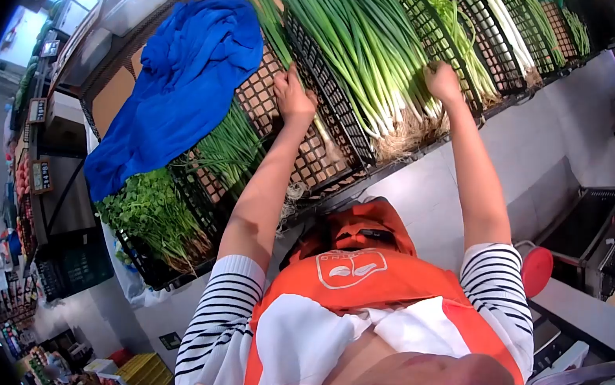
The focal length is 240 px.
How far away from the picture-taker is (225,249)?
0.327 m

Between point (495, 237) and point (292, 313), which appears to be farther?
point (495, 237)

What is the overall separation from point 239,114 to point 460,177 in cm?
45.3

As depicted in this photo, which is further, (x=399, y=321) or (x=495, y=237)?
(x=495, y=237)

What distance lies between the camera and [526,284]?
891 millimetres

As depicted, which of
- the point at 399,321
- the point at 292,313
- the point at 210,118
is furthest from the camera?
the point at 210,118

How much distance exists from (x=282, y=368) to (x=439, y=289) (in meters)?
0.184

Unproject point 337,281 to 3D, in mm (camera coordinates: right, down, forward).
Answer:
(33, 102, 263)

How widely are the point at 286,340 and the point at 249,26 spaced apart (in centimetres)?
56.4

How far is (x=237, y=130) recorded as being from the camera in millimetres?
491

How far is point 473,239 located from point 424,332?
0.200 m

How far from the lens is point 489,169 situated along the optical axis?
0.287 meters

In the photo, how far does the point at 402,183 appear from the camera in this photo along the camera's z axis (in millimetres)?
1620

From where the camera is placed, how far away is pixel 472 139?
305mm

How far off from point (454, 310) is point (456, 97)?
0.322m

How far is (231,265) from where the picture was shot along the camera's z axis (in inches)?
11.26

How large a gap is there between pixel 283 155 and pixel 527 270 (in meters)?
1.528

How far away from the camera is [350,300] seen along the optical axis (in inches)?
8.28

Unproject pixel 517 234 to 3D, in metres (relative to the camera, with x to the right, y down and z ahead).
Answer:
(1.742, 0.357, 1.424)

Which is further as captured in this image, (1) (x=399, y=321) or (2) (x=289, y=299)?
(2) (x=289, y=299)

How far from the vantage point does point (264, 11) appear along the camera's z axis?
0.432 m

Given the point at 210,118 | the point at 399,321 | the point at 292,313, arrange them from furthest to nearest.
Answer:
the point at 210,118 → the point at 292,313 → the point at 399,321

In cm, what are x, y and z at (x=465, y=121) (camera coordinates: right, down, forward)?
(24.7, -11.5, 31.1)
